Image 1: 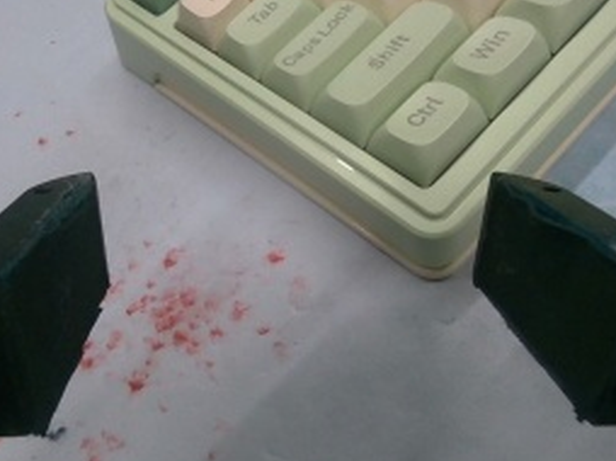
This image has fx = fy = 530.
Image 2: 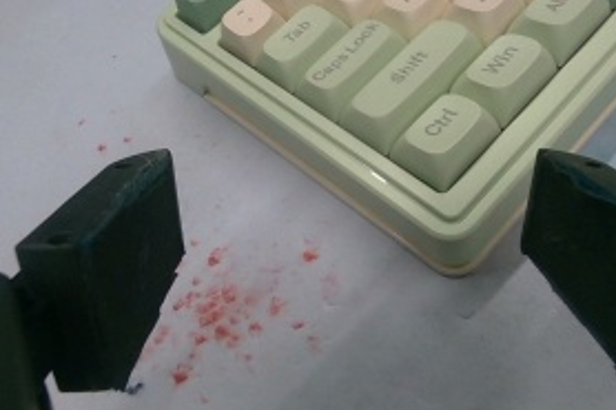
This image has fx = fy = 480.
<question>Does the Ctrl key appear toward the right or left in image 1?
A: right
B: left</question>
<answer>A: right</answer>
